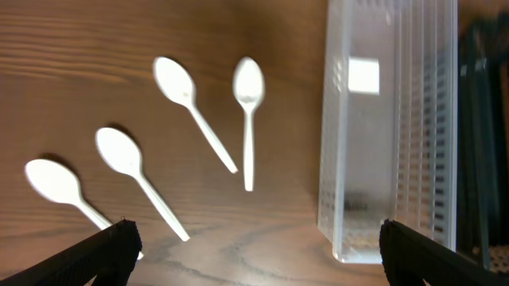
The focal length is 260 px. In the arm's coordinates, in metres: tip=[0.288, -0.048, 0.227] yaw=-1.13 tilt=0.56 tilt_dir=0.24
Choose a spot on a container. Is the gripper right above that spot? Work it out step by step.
Container: pixel (387, 164)
Where the gripper would land: (232, 187)
Gap right in the image ≈ 0.212 m
Gap up in the image ≈ 0.032 m
Image right, in the arm's axes = (cos(yaw), sin(yaw)) = (cos(-1.13), sin(-1.13)) = (0.427, -0.904)
Image up, in the arm's axes = (-sin(yaw), cos(yaw)) = (0.904, 0.427)
Move = gap right × image right + gap up × image up = 0.212 × (0.427, -0.904) + 0.032 × (0.904, 0.427) = (0.119, -0.178) m
New position = tip + move = (0.288, -0.048) + (0.119, -0.178) = (0.407, -0.226) m
Distance to move = √(0.119² + (-0.178)²) = 0.214 m
Lined up (within 0.02 m)? 0.214 ≥ 0.02, so no
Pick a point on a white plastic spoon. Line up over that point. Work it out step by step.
White plastic spoon: pixel (53, 181)
Where the gripper would land: (232, 187)
Gap right in the image ≈ -0.210 m
Gap up in the image ≈ 0.007 m
Image right, in the arm's axes = (cos(yaw), sin(yaw)) = (cos(-1.13), sin(-1.13)) = (0.427, -0.904)
Image up, in the arm's axes = (-sin(yaw), cos(yaw)) = (0.904, 0.427)
Move = gap right × image right + gap up × image up = -0.210 × (0.427, -0.904) + 0.007 × (0.904, 0.427) = (-0.083, 0.193) m
New position = tip + move = (0.288, -0.048) + (-0.083, 0.193) = (0.205, 0.145) m
Distance to move = √((-0.083)² + 0.193²) = 0.210 m
Lined up before the move (within 0.02 m)? 0.210 ≥ 0.02, so no
